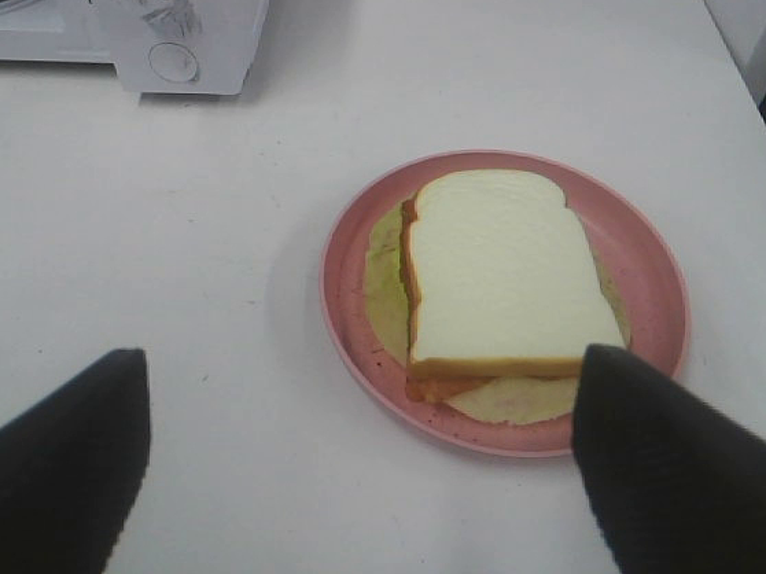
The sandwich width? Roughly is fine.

~0.13 m.

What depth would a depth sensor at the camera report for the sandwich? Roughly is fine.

~0.37 m.

